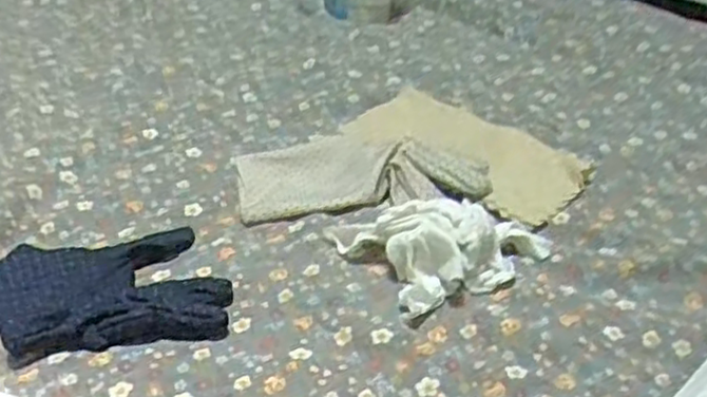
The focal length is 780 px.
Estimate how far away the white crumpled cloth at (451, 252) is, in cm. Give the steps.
Endpoints: (324, 231), (550, 249)
True size ~ 14.3 cm
Apparent size = sqrt((550 - 324)**2 + (249 - 231)**2) = 227 px
Distance from the camera = focal length * true size / apparent size = 780 * 14.3 / 227 = 49.1 cm
